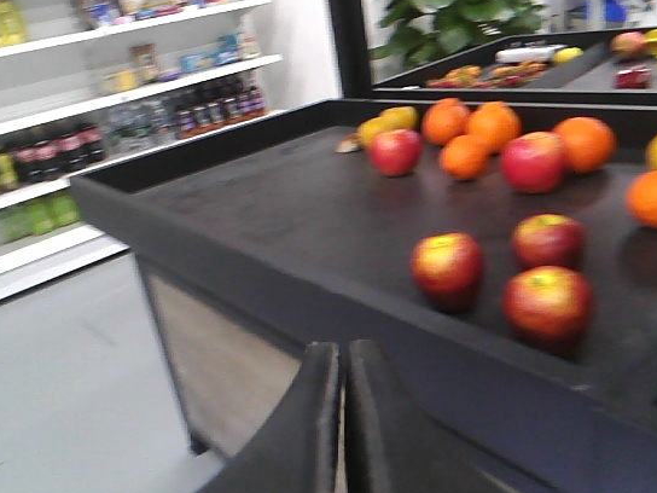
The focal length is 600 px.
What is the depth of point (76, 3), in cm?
286.5
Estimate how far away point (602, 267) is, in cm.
68.5
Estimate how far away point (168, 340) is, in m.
1.35
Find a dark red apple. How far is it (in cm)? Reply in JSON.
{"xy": [394, 150], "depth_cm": 108.7}
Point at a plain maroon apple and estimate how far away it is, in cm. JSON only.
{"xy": [447, 261], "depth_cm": 60.8}
